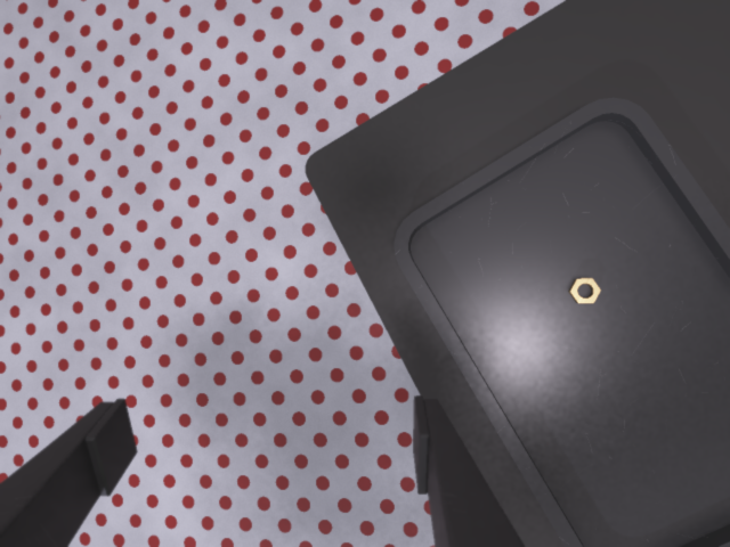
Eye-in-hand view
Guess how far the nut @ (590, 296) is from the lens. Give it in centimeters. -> 25.9
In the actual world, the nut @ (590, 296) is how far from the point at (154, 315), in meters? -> 0.263
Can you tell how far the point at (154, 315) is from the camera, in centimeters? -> 32.0
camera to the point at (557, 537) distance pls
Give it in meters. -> 0.265
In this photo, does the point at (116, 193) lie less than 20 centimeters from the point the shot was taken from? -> no
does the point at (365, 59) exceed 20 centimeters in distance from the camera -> yes
